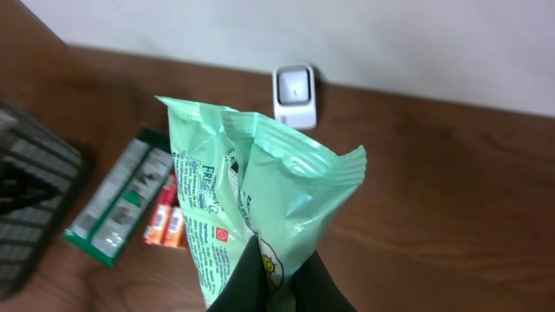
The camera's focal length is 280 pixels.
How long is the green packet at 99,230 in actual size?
11.6 inches.
